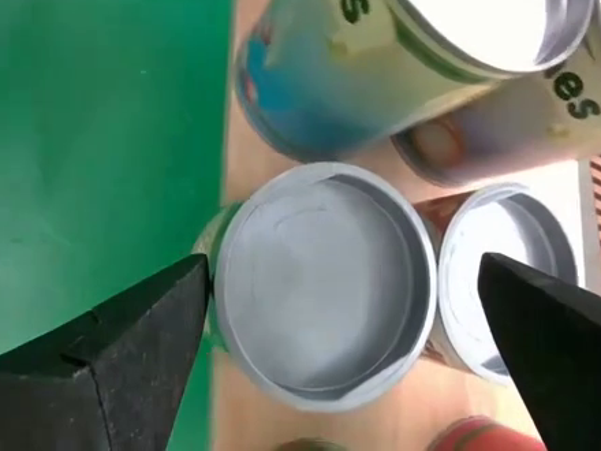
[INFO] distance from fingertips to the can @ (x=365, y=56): 5.3 cm
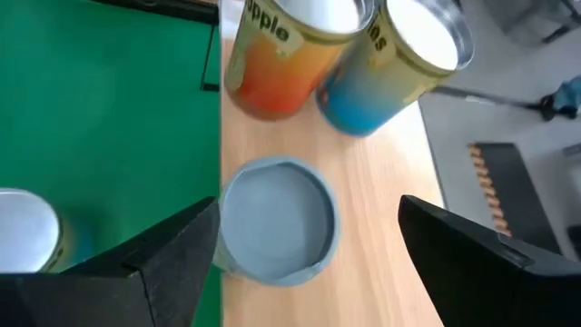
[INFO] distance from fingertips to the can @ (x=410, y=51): 9.9 cm
